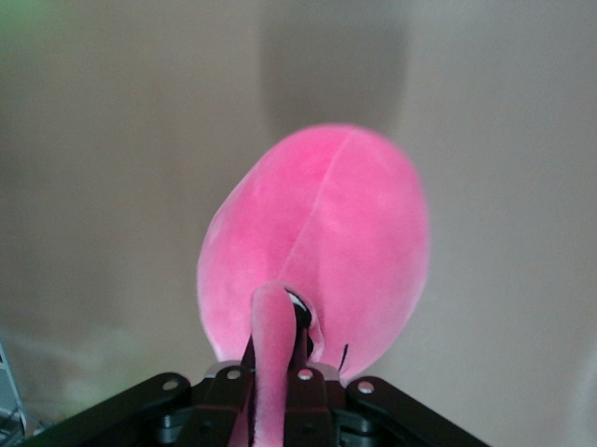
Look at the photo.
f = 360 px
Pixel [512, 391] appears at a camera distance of 50 cm.
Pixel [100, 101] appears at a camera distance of 48 cm.
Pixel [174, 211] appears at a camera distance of 53 cm.
